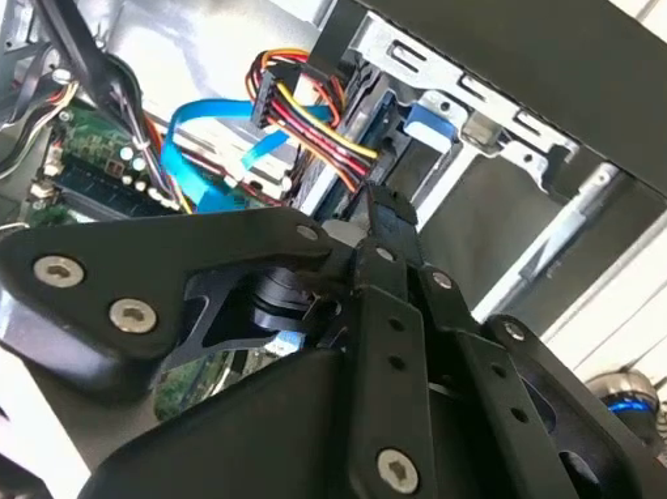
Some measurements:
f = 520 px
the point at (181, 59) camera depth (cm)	32.5
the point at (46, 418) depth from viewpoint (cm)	6.9
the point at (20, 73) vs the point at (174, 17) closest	point at (20, 73)
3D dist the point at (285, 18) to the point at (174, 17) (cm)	6.7
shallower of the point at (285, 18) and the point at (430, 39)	point at (430, 39)
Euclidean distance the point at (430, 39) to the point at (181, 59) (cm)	22.3
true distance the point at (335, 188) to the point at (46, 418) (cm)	14.7
